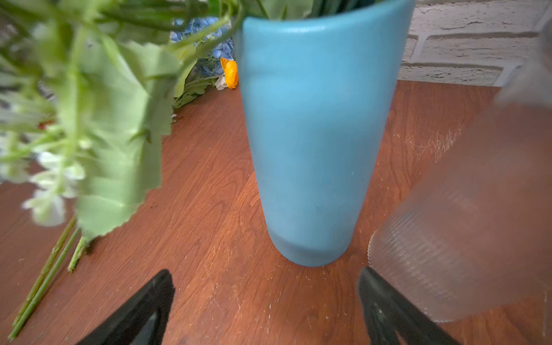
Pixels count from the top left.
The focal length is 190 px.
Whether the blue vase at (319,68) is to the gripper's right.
Yep
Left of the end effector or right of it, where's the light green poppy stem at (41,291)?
Left
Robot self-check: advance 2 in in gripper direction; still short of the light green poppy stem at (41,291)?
Yep
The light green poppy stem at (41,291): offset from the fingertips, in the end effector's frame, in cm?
Left: 28.2 cm, then down: 15.5 cm, then forward: 9.5 cm
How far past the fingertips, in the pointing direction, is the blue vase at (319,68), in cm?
1.6 cm
